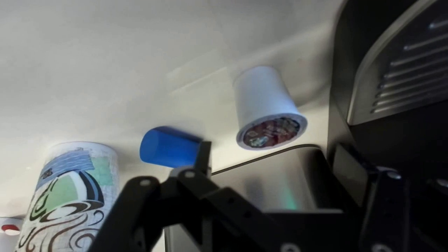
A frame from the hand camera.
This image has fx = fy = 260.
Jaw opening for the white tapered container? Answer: It's about 1.5 inches across.
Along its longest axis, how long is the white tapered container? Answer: 2.3 inches end to end.
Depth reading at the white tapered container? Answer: The camera is 6.4 inches from the white tapered container.
